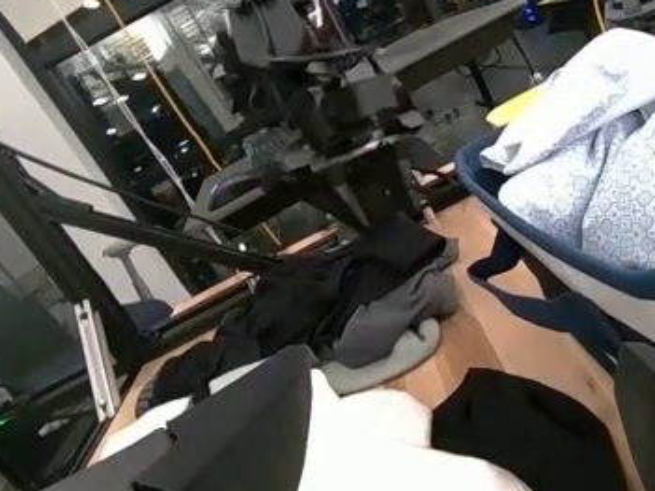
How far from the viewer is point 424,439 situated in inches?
12.96

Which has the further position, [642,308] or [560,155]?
[560,155]

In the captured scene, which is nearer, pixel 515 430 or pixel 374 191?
pixel 515 430

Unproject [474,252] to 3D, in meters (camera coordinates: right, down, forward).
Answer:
(0.146, 0.007, 0.582)

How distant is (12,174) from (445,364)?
55.0cm

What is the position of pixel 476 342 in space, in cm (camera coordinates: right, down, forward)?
(11.2, 7.2, 43.8)

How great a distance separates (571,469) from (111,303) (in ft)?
2.234

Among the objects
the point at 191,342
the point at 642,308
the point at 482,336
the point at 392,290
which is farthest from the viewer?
the point at 191,342

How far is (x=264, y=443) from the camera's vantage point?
0.266 feet

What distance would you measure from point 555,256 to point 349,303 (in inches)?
10.93

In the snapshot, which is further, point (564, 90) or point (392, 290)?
point (392, 290)

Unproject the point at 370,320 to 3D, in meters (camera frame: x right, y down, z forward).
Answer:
(0.036, 0.060, 0.485)

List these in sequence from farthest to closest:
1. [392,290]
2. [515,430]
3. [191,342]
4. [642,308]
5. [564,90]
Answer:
[191,342], [392,290], [564,90], [515,430], [642,308]

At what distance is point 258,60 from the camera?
511 mm

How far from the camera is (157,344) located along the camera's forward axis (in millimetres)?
862

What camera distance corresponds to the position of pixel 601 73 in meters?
0.339

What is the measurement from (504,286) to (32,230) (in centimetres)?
54.8

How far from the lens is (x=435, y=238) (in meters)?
0.528

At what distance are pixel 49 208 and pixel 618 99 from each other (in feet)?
2.150

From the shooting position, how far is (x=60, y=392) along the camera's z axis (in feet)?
2.939

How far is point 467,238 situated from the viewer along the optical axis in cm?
62.6

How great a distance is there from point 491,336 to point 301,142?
241 millimetres

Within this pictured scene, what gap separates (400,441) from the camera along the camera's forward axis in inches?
12.78
